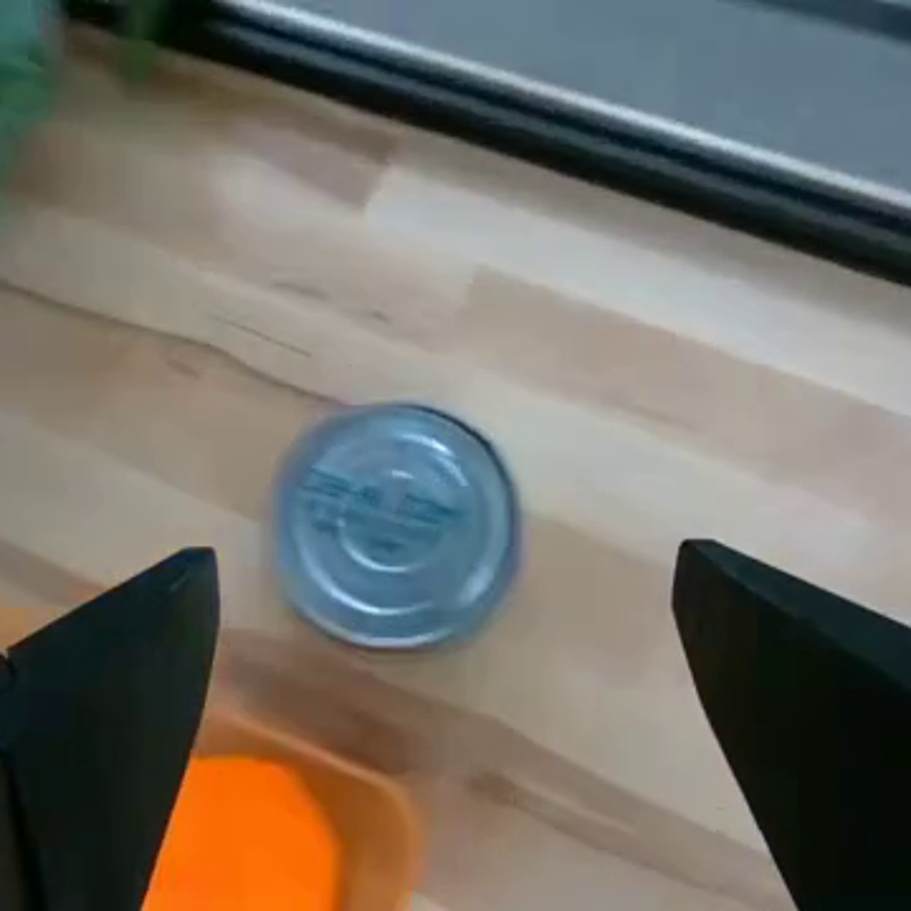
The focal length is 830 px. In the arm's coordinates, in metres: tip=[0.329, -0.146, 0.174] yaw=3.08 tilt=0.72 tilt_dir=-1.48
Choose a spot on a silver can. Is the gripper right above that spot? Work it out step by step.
Silver can: at (398, 527)
Where the gripper would land: (490, 696)
Error right in the picture: about -0.027 m
Error up in the picture: about 0.050 m
Picture right, in the arm's axes = (cos(yaw), sin(yaw)) = (cos(3.08), sin(3.08)) = (-0.998, 0.062)
Picture up, in the arm's axes = (-sin(yaw), cos(yaw)) = (-0.062, -0.998)
Move = error right * picture right + error up * picture up = -0.027 * (-0.998, 0.062) + 0.050 * (-0.062, -0.998) = (0.024, -0.052) m
Target = tip + move = (0.329, -0.146) + (0.024, -0.052) = (0.353, -0.198) m
Distance to move = sqrt(0.024^2 + (-0.052)^2) = 0.057 m
Lined up (within 0.02 m)? 0.057 >= 0.02, so no
